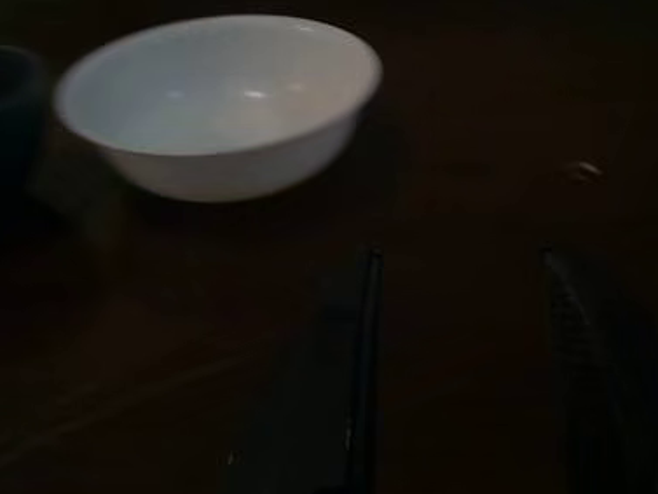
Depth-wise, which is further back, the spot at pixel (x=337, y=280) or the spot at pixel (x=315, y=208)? The spot at pixel (x=315, y=208).
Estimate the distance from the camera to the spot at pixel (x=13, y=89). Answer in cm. Approximately 32.2 centimetres.
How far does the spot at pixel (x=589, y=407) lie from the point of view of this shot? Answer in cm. Approximately 8.1 centimetres.
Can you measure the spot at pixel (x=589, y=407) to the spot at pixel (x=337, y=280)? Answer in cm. Approximately 3.3 centimetres.
